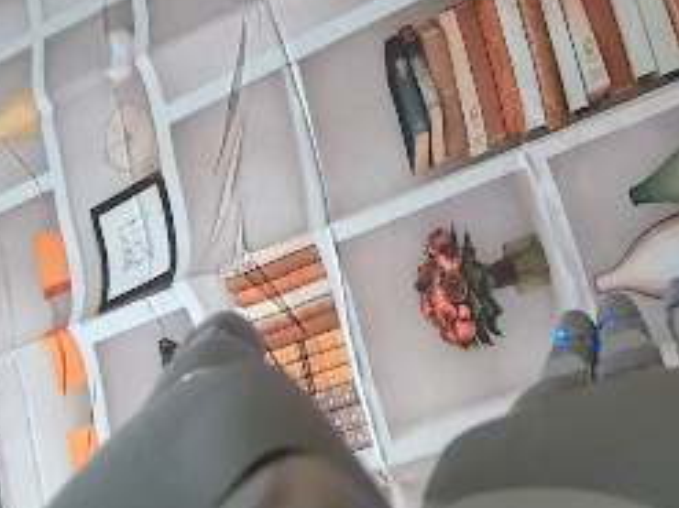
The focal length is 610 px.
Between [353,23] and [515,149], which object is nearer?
[515,149]

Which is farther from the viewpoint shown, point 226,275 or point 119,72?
point 119,72

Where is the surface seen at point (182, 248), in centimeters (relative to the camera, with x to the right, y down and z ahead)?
(-14.4, -0.7, 63.7)

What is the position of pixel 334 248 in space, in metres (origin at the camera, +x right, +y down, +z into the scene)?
(0.000, -0.006, 0.554)

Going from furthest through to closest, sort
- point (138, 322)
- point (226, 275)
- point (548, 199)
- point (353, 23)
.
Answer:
point (138, 322) → point (226, 275) → point (353, 23) → point (548, 199)

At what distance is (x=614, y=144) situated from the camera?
435mm

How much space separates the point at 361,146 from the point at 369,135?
0.038 ft

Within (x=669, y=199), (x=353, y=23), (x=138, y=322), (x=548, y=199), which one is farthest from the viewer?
(x=138, y=322)

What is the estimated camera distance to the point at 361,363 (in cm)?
54.6

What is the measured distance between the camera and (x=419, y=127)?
0.522m

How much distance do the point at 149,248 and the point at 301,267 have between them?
0.175 m

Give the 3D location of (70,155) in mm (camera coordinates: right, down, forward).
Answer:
(-274, -99, 715)

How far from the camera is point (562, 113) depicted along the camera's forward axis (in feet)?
1.484

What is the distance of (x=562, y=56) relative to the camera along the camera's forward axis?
18.04 inches

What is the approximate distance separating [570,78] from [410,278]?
20.3 centimetres

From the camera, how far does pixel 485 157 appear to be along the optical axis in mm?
486

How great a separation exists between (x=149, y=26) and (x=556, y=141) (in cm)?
44.1

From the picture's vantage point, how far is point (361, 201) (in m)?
0.545

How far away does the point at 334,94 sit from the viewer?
56.5cm

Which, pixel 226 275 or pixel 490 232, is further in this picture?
pixel 226 275

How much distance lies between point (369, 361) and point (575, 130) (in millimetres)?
252

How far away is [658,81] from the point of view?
416 millimetres

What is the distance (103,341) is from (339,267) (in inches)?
10.80
